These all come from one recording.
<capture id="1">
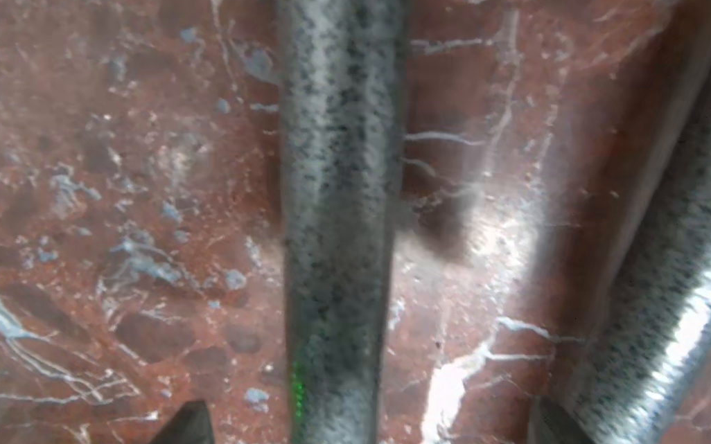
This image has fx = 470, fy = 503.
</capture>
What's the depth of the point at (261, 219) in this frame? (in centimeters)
11.2

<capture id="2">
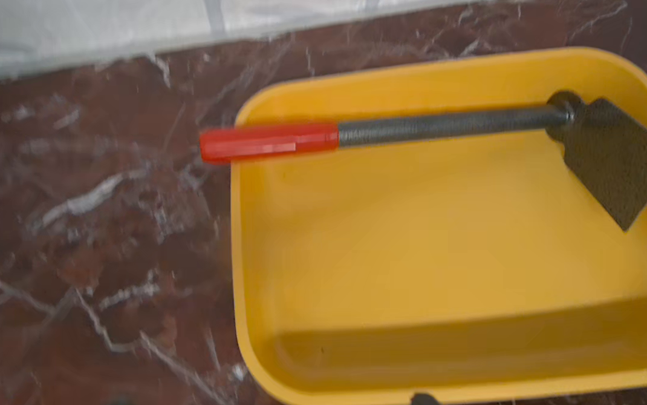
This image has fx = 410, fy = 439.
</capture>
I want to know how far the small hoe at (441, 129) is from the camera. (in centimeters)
36.7

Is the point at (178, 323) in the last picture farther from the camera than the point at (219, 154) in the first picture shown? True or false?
True.

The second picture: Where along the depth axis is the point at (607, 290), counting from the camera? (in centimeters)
36.6

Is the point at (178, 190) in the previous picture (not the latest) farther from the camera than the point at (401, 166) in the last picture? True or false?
False.

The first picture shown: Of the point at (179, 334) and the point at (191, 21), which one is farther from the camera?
point at (179, 334)

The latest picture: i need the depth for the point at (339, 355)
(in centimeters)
33.4

